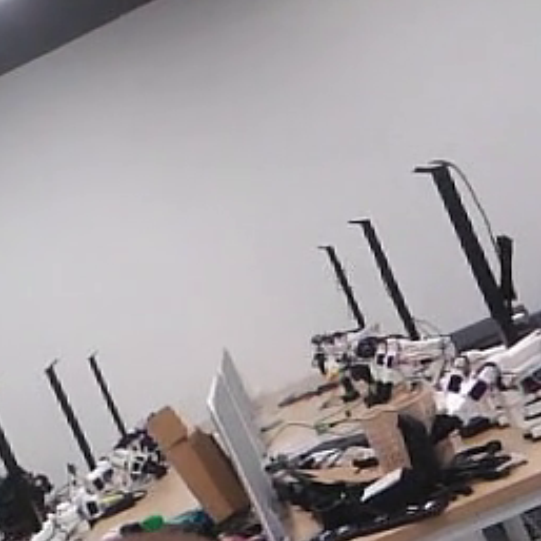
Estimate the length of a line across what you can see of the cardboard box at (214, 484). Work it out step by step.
Actual size ~ 18.9 cm
Edge pixels: (186, 441), (233, 513)
Apparent size = sqrt((233 - 186)**2 + (513 - 441)**2) = 86 px
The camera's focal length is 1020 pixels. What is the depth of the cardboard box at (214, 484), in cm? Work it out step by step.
Distance = focal length * actual size / apparent size = 1020 * 18.9 / 86 = 224.2 cm
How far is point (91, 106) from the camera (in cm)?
497.6
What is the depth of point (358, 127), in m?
4.716
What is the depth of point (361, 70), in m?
4.687
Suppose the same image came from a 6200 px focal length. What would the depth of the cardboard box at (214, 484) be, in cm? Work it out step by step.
Distance = focal length * actual size / apparent size = 6200 * 18.9 / 86 = 1362.6 cm
